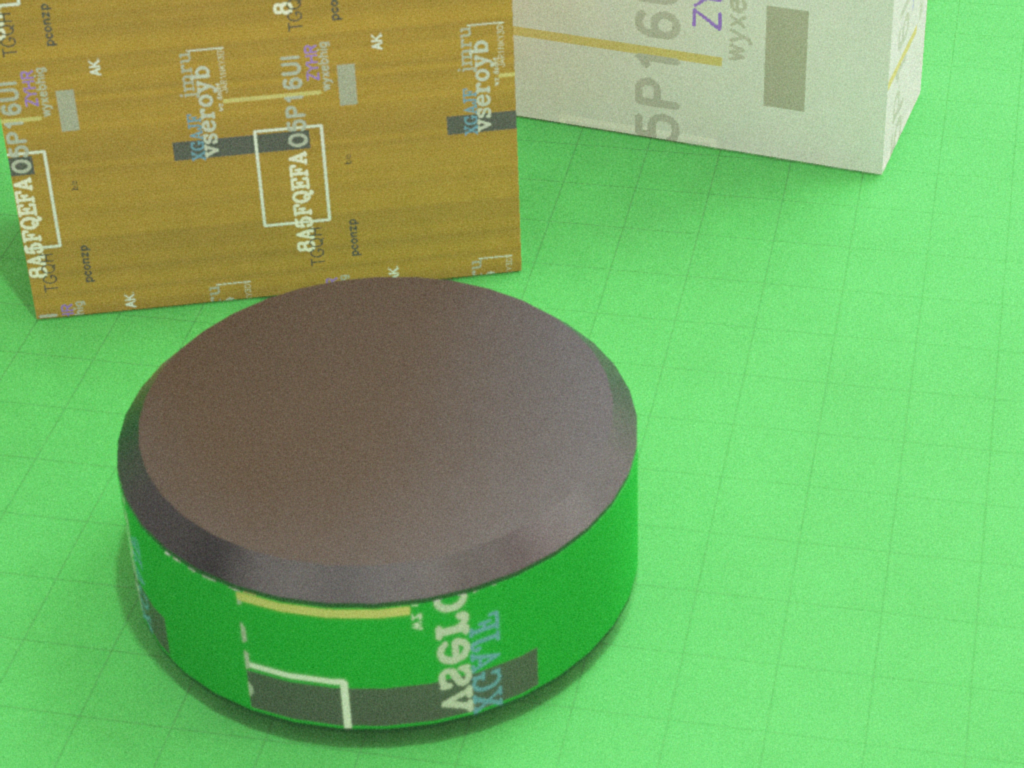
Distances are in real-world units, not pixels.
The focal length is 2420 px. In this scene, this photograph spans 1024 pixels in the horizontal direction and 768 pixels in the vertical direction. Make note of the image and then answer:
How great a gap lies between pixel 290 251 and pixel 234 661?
4.75 inches

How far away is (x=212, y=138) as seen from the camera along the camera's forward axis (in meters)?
0.458

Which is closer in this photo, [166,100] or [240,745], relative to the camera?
[240,745]

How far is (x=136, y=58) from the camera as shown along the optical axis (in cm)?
44.6

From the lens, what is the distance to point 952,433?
0.440m

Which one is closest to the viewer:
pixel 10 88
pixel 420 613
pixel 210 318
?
pixel 420 613

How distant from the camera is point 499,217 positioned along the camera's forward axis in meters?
0.477

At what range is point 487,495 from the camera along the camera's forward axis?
37.4 centimetres

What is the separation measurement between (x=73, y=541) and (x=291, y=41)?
101mm

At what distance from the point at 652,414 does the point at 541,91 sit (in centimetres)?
10.9

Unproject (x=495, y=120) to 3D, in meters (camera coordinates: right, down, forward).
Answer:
(-0.003, -0.050, 0.464)

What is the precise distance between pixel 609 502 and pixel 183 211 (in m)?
0.129

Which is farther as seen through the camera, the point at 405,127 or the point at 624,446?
the point at 405,127

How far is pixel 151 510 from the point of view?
377 mm

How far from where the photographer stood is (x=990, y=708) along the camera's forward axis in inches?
15.08

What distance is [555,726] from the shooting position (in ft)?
1.256

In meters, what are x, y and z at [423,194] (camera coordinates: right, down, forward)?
(-0.017, -0.037, 0.471)

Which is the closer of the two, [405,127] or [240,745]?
[240,745]

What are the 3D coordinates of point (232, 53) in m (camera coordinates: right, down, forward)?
(-0.052, -0.061, 0.448)

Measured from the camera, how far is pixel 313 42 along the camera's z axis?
449mm

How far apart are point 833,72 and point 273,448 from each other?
0.172 m

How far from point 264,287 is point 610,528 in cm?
12.5

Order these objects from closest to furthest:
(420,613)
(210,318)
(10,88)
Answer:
(420,613), (10,88), (210,318)
